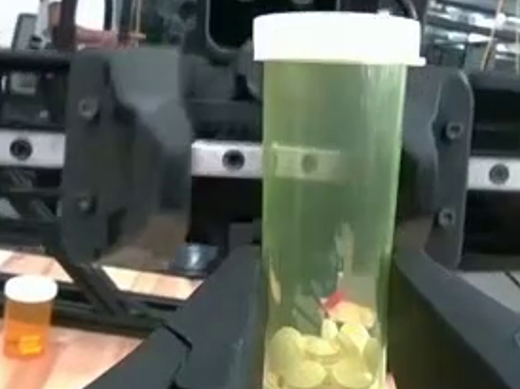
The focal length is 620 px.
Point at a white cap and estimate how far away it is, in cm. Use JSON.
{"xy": [297, 37], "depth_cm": 8.9}
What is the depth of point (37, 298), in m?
0.555
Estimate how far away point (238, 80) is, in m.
0.188
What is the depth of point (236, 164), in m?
0.178
